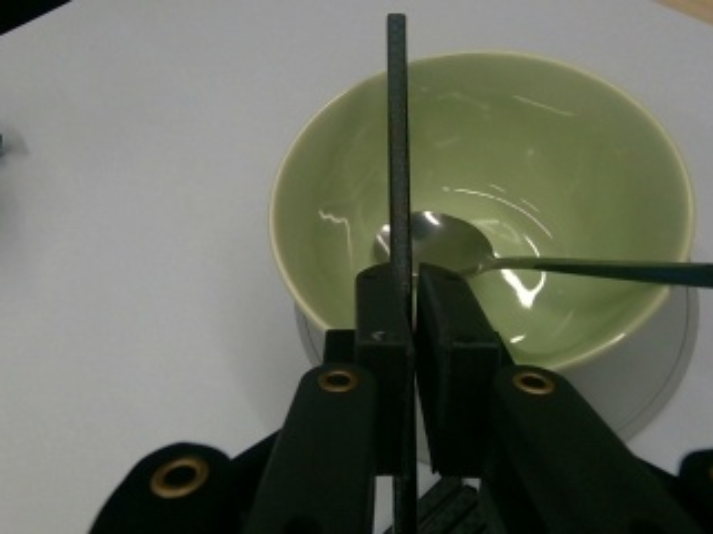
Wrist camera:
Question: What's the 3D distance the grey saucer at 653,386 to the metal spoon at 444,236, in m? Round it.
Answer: 0.09

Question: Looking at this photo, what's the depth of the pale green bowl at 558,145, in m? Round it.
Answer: 0.18

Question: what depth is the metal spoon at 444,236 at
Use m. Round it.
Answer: 0.19

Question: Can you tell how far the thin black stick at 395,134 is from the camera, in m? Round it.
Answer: 0.12

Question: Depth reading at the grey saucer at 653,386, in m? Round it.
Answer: 0.17

